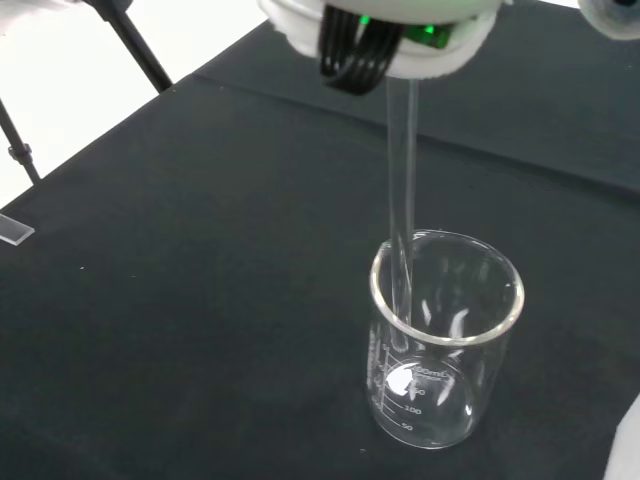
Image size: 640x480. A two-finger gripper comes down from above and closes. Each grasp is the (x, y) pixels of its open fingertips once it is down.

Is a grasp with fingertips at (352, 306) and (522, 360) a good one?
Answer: Yes

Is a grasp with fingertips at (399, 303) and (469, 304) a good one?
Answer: No

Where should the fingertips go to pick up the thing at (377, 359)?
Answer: [[347, 301], [535, 341]]

